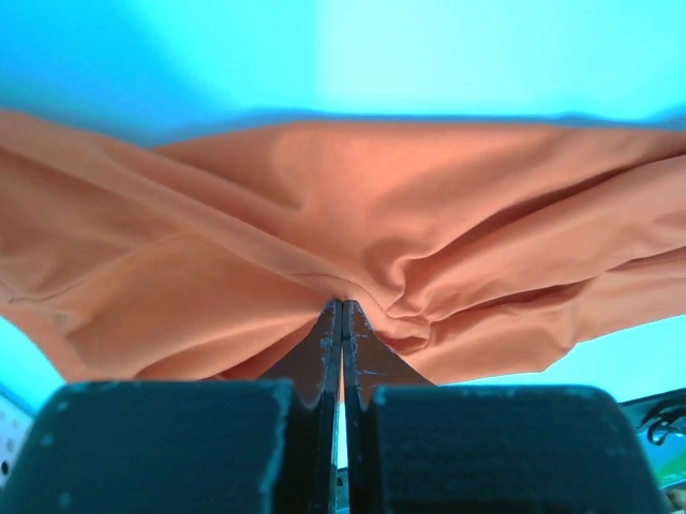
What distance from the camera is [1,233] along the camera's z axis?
13.8 cm

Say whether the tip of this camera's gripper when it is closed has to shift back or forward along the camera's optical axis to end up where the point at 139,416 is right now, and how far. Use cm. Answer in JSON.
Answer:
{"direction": "back", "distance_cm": 11.7}

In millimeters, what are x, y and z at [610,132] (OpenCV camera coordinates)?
(116, -56, 182)

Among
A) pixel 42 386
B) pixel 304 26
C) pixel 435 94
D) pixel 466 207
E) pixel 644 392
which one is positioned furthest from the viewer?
pixel 644 392

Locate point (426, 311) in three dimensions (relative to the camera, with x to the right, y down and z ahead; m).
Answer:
(0.043, 0.028, 0.229)

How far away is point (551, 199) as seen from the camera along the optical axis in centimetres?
20.1

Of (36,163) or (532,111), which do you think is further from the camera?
(532,111)

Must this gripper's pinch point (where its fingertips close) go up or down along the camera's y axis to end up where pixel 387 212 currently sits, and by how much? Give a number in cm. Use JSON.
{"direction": "up", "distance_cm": 3.9}

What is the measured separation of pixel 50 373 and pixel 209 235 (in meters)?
0.14

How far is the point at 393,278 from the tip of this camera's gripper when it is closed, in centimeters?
6.0

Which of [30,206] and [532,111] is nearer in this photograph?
[30,206]

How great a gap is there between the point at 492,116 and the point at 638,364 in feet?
1.23

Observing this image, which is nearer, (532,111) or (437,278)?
(532,111)

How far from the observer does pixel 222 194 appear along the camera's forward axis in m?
0.16

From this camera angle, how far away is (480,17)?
144 mm

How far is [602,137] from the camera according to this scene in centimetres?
18.2

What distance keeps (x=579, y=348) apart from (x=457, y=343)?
156 mm

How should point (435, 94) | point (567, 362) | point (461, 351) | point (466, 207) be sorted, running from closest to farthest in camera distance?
point (435, 94), point (466, 207), point (461, 351), point (567, 362)

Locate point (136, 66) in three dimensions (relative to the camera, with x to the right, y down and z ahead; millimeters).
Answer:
(-66, -61, 130)

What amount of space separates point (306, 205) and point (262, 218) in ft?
0.06

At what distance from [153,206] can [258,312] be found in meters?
0.06

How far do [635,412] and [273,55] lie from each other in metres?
0.61

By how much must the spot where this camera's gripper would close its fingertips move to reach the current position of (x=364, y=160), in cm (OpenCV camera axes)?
(0.9, -5.8, 1.7)

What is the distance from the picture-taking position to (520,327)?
0.904ft

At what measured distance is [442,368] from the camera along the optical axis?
11.23 inches

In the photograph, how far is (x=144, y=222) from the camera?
0.16 metres

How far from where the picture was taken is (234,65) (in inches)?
5.40
